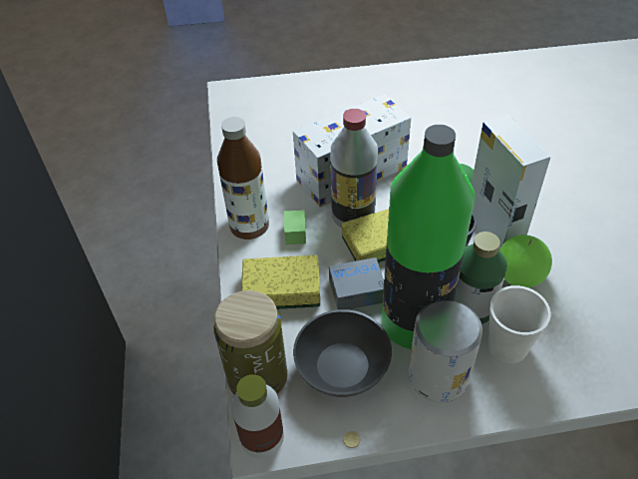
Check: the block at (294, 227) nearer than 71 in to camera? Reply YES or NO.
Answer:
YES.
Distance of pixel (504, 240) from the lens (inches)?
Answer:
About 35.0 in from the camera.
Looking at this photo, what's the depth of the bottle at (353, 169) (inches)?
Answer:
The bottle at (353, 169) sits about 34.5 in away.
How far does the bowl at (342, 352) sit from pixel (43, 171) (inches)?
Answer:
Close to 31.2 in.
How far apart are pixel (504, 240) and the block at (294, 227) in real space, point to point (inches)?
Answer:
Just about 11.5 in.
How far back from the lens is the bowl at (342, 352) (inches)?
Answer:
Somewhere near 32.5 in.
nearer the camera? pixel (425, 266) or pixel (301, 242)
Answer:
The nearer one is pixel (425, 266).
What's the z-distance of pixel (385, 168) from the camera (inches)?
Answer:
It's about 40.3 in away.
